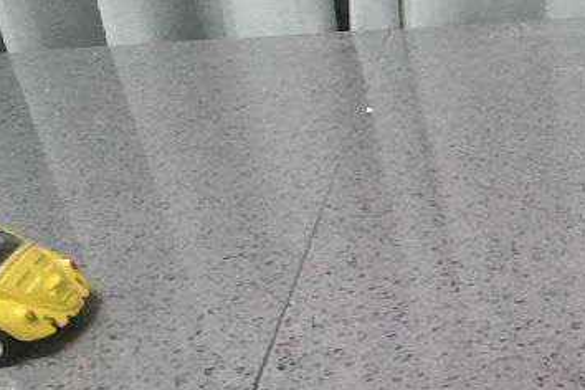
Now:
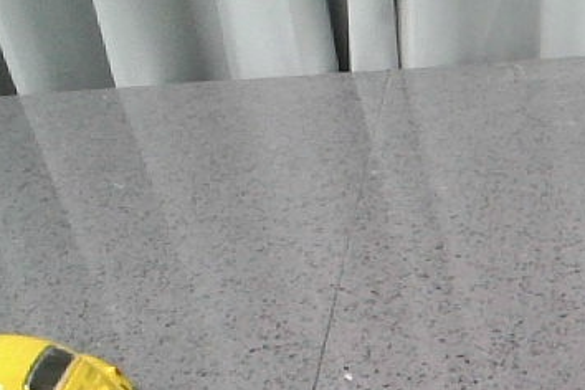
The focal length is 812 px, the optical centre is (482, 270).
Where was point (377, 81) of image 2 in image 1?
[377, 38]
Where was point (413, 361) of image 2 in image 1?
[403, 266]
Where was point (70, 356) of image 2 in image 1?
[19, 241]
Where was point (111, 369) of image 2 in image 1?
[66, 262]
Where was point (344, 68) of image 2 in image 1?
[344, 28]
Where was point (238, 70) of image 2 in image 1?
[235, 31]
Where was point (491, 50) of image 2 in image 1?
[497, 12]
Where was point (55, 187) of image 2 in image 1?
[33, 124]
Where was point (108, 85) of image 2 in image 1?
[100, 44]
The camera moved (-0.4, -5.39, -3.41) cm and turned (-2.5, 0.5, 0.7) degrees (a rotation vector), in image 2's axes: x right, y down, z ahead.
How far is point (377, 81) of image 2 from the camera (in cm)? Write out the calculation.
Match in image 1: (377, 38)
Lens distortion: small
Without the rotation = (377, 38) rotated by (2.5, -0.5, -0.7) degrees = (365, 0)
Shift in y = 0 − 81 = -81 px
Pixels from centre = 0 − 270 = -270 px
Depth = (focal length × move down − pixels from centre × move ahead) ÷ shift = (812 × (-5.39) − (-270) × (-3.41)) ÷ (-81) = (-4376.68 − 920.7) ÷ (-81) = -5297.38 ÷ (-81) = 65.4 cm
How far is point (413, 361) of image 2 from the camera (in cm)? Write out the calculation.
Match in image 1: (403, 266)
Lens distortion: small
Without the rotation = (403, 266) rotated by (2.5, -0.5, -0.7) degrees = (395, 232)
Shift in y = 232 − 361 = -129 px
Pixels from centre = 232 − 270 = -38 px
Depth = (focal length × move down − pixels from centre × move ahead) ÷ shift = (812 × (-5.39) − (-38) × (-3.41)) ÷ (-129) = (-4376.68 − 129.58) ÷ (-129) = -4506.26 ÷ (-129) = 34.9 cm
